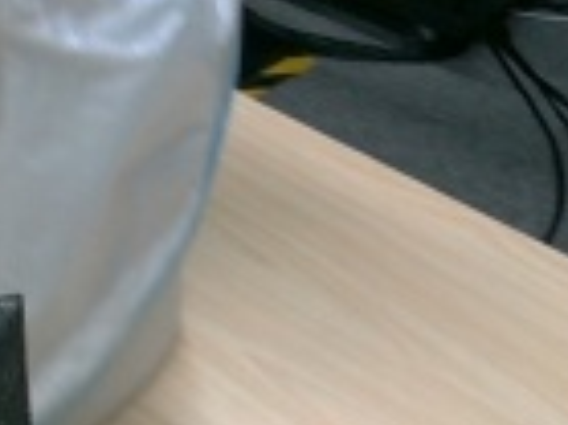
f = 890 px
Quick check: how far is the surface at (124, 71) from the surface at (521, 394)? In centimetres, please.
25.9
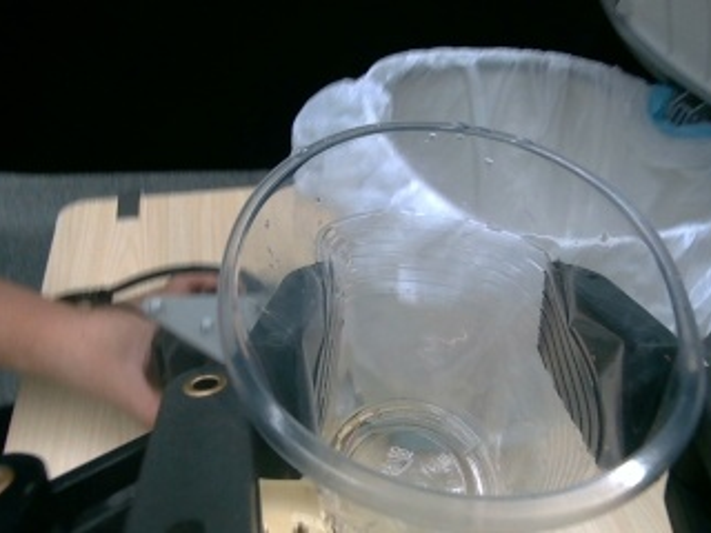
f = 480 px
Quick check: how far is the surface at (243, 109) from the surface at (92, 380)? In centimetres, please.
101.2
